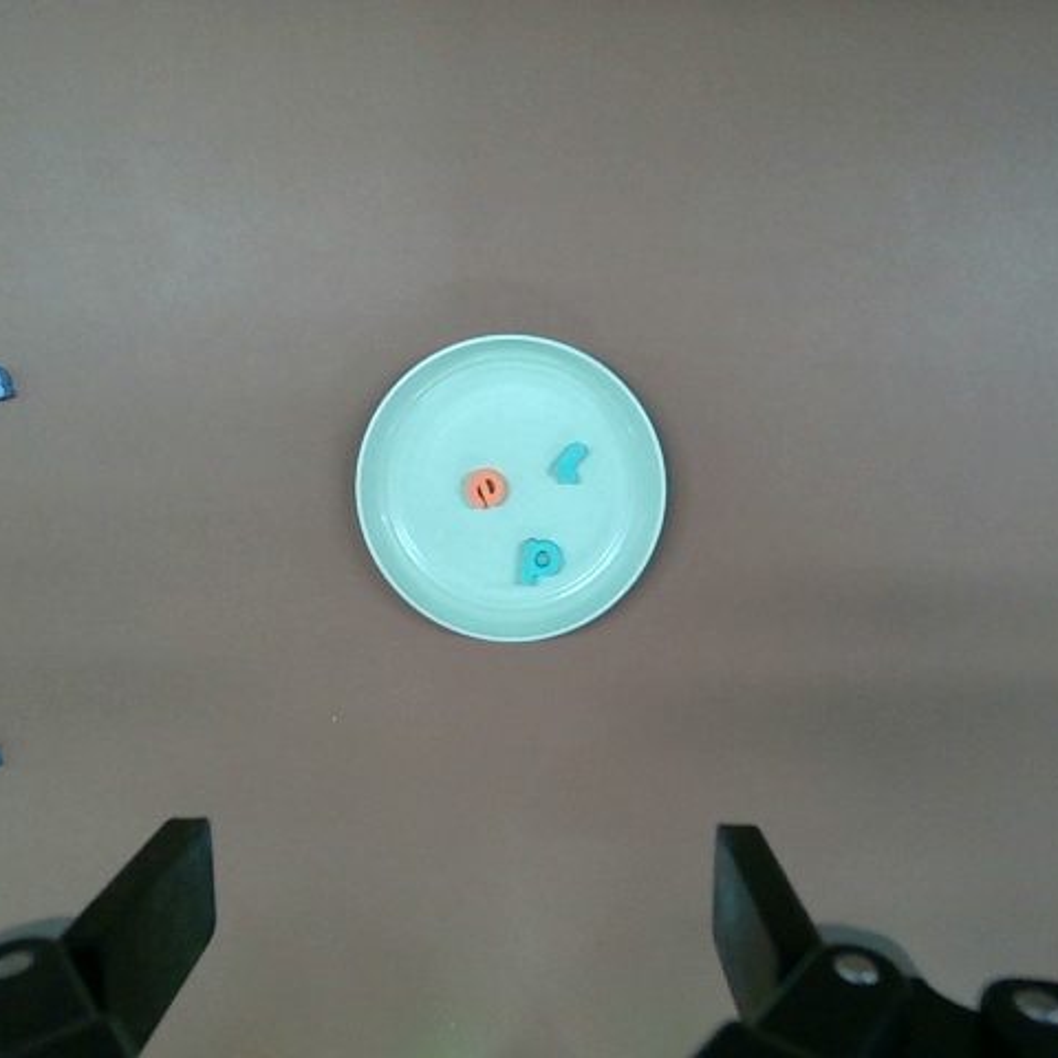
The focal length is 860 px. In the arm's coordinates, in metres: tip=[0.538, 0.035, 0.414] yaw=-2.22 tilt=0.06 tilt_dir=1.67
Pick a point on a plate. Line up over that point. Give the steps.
Plate: at (510, 468)
Going straight down, the gripper lands at: (532, 525)
Error right in the picture: about -0.014 m
Error up in the picture: about 0.038 m
Picture right, in the arm's axes = (cos(yaw), sin(yaw)) = (cos(-2.22), sin(-2.22)) = (-0.605, -0.797)
Picture up, in the arm's axes = (-sin(yaw), cos(yaw)) = (0.797, -0.605)
Move = error right * picture right + error up * picture up = -0.014 * (-0.605, -0.797) + 0.038 * (0.797, -0.605) = (0.039, -0.012) m
New position = tip + move = (0.538, 0.035) + (0.039, -0.012) = (0.577, 0.023) m
Distance to move = sqrt(0.039^2 + (-0.012)^2) = 0.041 m
Lined up before moving (within 0.02 m)? 0.041 >= 0.02, so no
